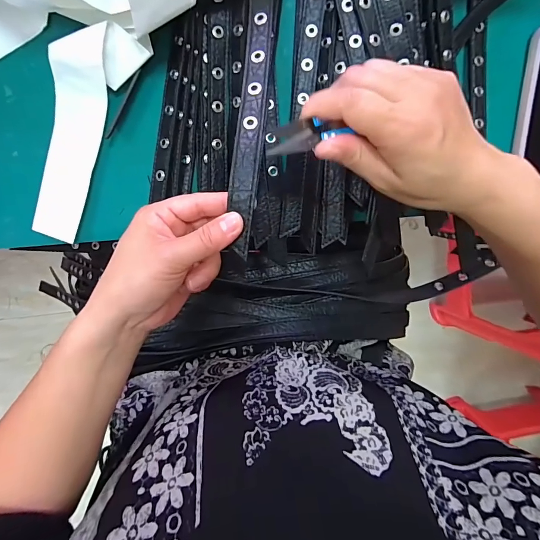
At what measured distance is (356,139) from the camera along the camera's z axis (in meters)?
0.207

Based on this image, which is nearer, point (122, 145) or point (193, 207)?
point (193, 207)

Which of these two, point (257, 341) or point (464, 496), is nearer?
point (464, 496)

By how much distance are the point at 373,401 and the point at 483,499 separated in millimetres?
70

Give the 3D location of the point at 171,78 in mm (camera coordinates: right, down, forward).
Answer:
(-86, -167, 279)

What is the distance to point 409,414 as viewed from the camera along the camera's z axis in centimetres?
26.1

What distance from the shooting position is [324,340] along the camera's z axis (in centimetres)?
41.5

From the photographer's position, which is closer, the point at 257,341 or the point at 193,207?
the point at 193,207

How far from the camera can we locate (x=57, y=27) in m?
0.256

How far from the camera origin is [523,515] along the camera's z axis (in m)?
0.207

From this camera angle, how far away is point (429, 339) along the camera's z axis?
1.274 metres

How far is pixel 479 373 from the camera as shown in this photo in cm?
137.9

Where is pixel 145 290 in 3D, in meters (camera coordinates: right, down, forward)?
(-0.081, 0.012, 0.224)

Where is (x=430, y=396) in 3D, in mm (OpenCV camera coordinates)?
(117, 90, 290)

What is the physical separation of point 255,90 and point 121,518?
27.5 cm

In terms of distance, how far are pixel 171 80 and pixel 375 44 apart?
17.6 cm

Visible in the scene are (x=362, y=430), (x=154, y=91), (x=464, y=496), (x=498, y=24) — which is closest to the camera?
(x=464, y=496)

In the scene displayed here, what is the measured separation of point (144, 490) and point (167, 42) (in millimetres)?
326

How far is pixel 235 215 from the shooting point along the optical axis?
232 mm

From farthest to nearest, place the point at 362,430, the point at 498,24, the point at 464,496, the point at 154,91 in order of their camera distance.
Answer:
the point at 498,24 → the point at 154,91 → the point at 362,430 → the point at 464,496

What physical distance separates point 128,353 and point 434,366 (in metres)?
1.241

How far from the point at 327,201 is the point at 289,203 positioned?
0.118 feet

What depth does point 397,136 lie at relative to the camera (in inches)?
7.74
